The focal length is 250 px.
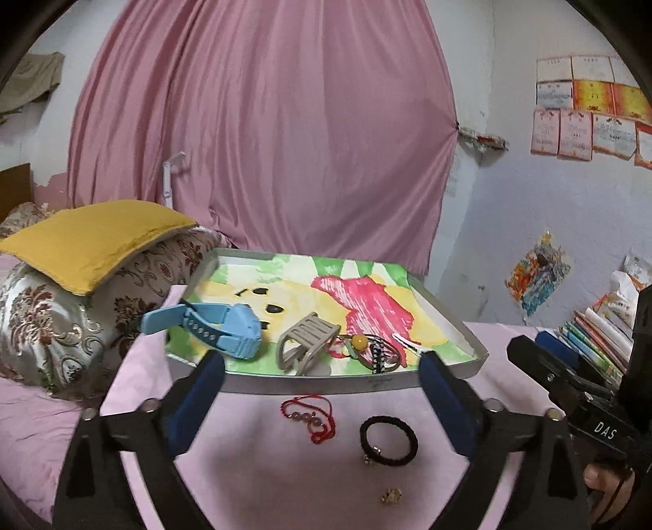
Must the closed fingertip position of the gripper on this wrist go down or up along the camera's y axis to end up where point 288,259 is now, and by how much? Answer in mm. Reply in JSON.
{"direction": "up", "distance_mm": 75}

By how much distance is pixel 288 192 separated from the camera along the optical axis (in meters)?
1.216

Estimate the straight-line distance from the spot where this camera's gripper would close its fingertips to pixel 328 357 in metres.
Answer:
0.127

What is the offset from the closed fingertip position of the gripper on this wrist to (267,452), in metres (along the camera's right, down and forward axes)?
(-0.038, 0.085, 0.016)

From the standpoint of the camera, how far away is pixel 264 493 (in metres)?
0.116

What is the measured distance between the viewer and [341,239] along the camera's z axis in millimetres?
1355

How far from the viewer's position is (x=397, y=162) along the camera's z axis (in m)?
1.168

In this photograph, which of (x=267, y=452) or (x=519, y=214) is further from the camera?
(x=519, y=214)

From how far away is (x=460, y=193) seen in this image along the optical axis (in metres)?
1.318

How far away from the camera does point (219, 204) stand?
1.217 metres

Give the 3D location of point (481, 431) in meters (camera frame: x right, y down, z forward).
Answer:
(0.049, 0.045, 0.056)

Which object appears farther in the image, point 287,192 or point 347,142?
point 287,192

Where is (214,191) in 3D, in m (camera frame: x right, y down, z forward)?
(-0.568, -0.492, 1.175)

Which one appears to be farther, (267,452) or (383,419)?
(383,419)

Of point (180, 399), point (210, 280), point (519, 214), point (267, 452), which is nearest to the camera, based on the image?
point (180, 399)

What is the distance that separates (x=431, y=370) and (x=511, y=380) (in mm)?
307

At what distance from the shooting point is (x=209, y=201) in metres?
1.199

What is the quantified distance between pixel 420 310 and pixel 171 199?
1.292 meters

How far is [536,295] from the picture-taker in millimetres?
815

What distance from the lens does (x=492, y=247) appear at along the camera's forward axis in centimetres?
114.2

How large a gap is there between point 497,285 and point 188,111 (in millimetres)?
1885

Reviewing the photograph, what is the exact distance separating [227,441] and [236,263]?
0.936 feet

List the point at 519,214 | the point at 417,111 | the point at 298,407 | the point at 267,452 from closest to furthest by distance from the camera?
1. the point at 267,452
2. the point at 298,407
3. the point at 519,214
4. the point at 417,111

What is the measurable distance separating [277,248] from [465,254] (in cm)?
113.6

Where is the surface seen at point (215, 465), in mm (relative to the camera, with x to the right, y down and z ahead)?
(-72, 122, 124)

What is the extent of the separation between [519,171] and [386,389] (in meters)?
1.389

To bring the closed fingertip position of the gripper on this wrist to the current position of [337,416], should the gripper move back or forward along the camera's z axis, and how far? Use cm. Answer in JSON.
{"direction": "forward", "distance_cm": 5.8}
